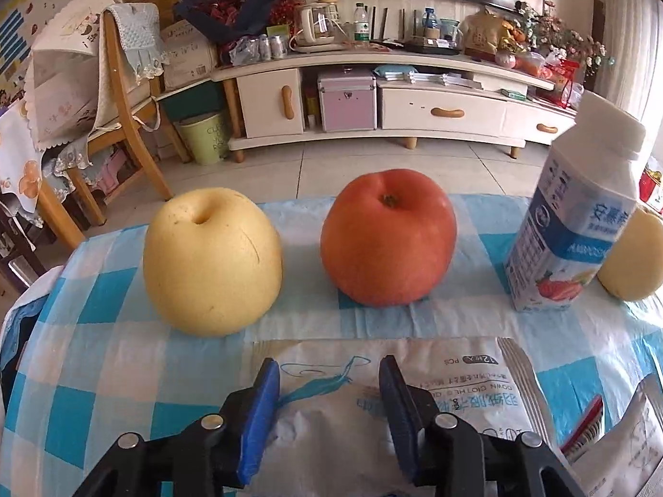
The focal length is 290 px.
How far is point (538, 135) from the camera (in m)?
0.982
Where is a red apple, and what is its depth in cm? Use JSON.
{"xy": [388, 235], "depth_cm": 12.9}
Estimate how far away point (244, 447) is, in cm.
6.9
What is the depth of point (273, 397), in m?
0.105
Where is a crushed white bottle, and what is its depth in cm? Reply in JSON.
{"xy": [564, 220], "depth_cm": 10.8}
